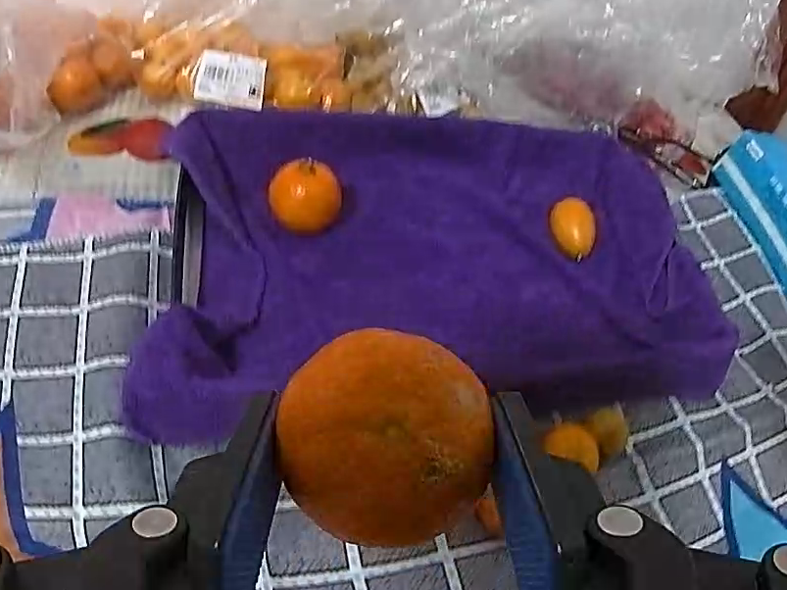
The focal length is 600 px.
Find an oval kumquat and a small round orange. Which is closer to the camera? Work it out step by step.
Oval kumquat: at (570, 227), depth ≈ 38.4 cm
Small round orange: at (306, 195), depth ≈ 34.3 cm
Comparison: 34.3 < 38.4
Closer to the camera: small round orange
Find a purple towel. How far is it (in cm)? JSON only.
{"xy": [454, 260], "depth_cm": 37.2}
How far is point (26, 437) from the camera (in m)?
0.243
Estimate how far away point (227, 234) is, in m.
0.342
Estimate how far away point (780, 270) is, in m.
0.422
